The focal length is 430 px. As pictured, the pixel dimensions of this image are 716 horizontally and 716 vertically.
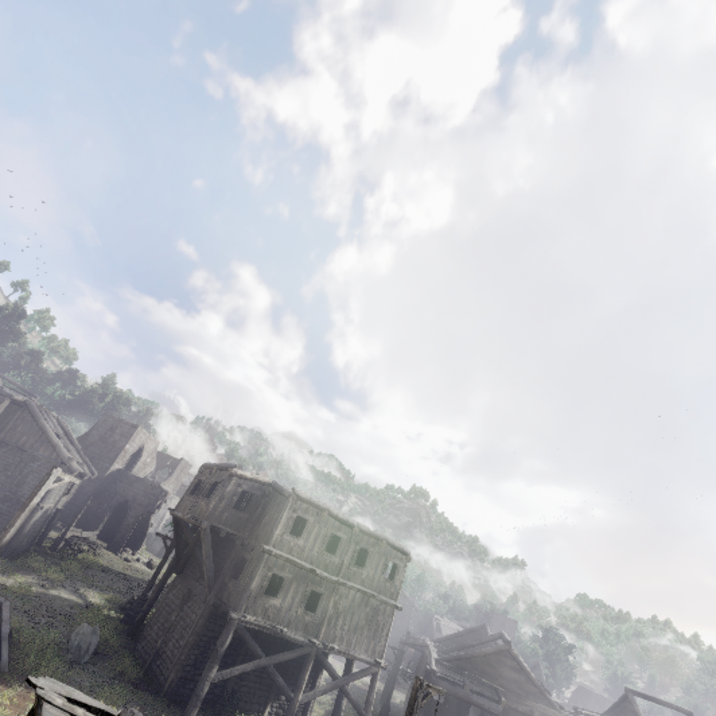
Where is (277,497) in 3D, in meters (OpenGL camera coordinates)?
(-4.03, -7.17, -22.20)

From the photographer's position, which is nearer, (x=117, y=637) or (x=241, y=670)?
(x=241, y=670)

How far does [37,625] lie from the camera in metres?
20.9

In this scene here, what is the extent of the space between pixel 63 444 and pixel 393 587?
86.5 ft

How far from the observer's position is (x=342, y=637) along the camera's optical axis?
71.3ft

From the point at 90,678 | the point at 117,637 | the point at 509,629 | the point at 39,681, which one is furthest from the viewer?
the point at 509,629

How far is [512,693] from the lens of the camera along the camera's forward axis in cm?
2769

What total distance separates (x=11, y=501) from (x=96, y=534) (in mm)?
14580

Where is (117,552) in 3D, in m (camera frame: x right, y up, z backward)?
(-22.51, -18.43, -41.73)

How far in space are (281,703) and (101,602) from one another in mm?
14370

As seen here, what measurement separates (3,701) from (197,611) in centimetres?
784

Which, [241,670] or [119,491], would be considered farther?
[119,491]

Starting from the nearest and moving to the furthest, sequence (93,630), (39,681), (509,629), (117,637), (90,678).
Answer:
(39,681)
(90,678)
(93,630)
(117,637)
(509,629)

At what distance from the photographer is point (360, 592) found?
74.9ft

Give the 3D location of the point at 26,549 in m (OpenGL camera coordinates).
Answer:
(-23.19, -13.55, -31.44)

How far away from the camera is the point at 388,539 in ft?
80.8

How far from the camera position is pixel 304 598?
20.9 metres

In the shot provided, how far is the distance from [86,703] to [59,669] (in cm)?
1025

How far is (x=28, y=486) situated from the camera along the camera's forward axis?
3111 centimetres

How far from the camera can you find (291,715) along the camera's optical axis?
19374 mm

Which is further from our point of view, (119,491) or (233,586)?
(119,491)

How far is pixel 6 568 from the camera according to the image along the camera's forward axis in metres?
27.4

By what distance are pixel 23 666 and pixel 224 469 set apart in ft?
33.1
